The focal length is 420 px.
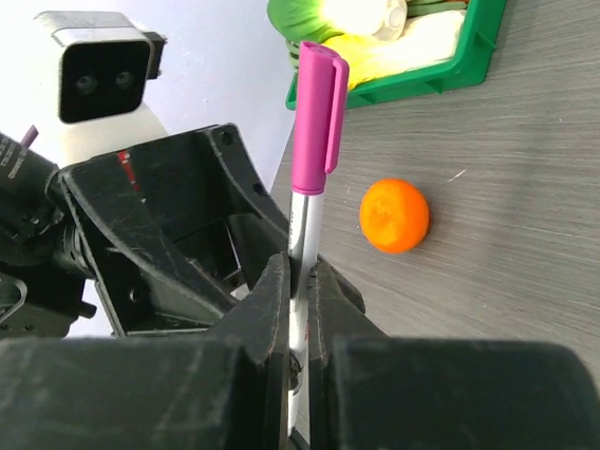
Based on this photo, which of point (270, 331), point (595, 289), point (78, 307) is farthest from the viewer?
point (595, 289)

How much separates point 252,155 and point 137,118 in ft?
2.121

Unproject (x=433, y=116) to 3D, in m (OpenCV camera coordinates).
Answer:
(0.165, -0.133, 0.502)

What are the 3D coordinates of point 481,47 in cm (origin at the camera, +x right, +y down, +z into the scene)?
(19.2, -18.9, 42.8)

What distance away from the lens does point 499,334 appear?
1.196 ft

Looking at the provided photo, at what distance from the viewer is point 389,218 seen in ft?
1.444

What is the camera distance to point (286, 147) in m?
0.811

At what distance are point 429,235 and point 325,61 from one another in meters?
0.378

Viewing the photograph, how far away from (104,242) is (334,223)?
45.7 cm

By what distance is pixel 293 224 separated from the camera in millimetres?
138

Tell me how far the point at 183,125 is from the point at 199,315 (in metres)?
0.674

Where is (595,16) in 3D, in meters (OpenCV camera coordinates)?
(0.271, -0.192, 0.367)

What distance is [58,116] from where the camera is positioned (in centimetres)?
18.5

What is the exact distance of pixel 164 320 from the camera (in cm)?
18.3

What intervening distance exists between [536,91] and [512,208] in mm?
120

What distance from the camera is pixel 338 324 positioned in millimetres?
87

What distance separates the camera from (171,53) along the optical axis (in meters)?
0.740

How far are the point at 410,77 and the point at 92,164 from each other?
1.281ft

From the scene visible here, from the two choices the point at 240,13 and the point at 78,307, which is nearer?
the point at 78,307

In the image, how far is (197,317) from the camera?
16.9cm

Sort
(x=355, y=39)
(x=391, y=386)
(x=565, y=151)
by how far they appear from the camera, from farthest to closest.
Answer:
1. (x=355, y=39)
2. (x=565, y=151)
3. (x=391, y=386)

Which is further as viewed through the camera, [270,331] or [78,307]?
[78,307]

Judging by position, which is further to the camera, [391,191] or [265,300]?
[391,191]
